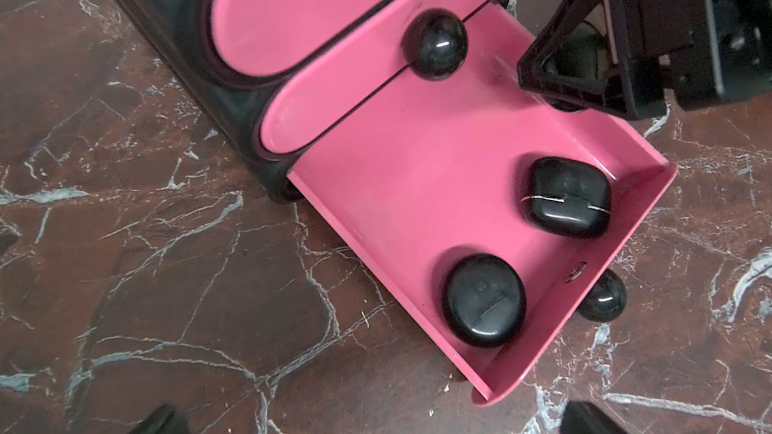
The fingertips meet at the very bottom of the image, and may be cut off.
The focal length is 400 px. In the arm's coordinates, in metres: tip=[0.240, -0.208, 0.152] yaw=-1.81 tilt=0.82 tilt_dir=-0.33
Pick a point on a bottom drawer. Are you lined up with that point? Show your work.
Bottom drawer: pixel (408, 163)
Where the gripper would land if it went straight down: (353, 377)
Offset right in the image ≈ 0.033 m
Offset up in the image ≈ 0.118 m
Image right, in the arm's axes = (cos(yaw), sin(yaw)) = (cos(-1.81), sin(-1.81)) = (-0.237, -0.972)
Image up, in the arm's axes = (-sin(yaw), cos(yaw)) = (0.972, -0.237)
Move = offset right × image right + offset up × image up = 0.033 × (-0.237, -0.972) + 0.118 × (0.972, -0.237) = (0.107, -0.060) m
Target = tip + move = (0.240, -0.208) + (0.107, -0.060) = (0.347, -0.268) m
Length of the move = √(0.107² + (-0.060)²) = 0.123 m
Lined up (within 0.02 m)? 0.123 ≥ 0.02, so no
